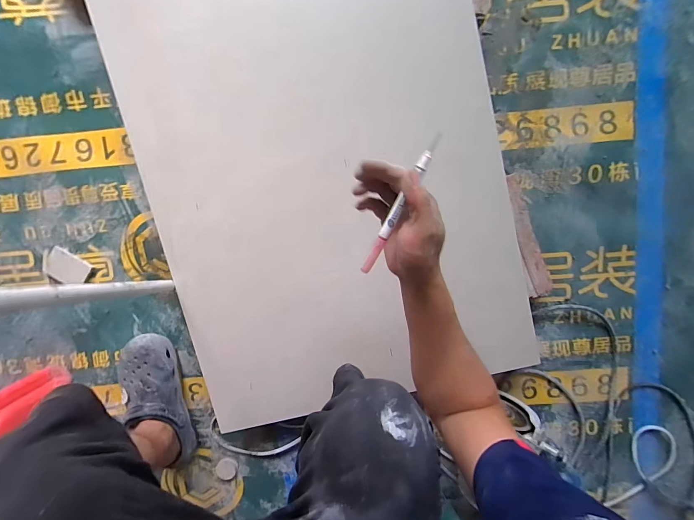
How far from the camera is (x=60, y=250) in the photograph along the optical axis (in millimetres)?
626

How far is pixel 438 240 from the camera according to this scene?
0.333 meters

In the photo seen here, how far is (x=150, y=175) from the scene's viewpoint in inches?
21.60

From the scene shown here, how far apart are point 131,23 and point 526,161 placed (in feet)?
2.296

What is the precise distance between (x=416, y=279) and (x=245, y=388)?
41.1cm

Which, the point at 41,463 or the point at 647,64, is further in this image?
the point at 647,64

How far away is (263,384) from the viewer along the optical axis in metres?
0.598

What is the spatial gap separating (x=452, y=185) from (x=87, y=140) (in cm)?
68.0

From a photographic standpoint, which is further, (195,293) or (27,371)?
(27,371)

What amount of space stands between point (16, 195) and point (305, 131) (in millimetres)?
567

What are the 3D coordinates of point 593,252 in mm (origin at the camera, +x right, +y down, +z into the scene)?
(459, -13, 592)

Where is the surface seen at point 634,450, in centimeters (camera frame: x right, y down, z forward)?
(58.0, 38.5, 63.9)

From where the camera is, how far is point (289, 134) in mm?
568

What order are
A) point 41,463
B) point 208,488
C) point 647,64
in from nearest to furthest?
point 41,463
point 647,64
point 208,488

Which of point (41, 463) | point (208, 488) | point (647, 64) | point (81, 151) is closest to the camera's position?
point (41, 463)

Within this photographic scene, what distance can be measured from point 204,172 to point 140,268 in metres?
0.239

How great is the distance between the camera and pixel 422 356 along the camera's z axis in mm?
415

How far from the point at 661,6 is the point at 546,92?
0.209 metres

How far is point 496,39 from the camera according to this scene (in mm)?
553

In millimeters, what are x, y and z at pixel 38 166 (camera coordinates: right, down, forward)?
(-571, -173, 605)

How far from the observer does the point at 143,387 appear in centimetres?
58.8

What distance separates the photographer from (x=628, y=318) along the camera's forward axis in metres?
0.609

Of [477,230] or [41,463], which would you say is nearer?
[41,463]
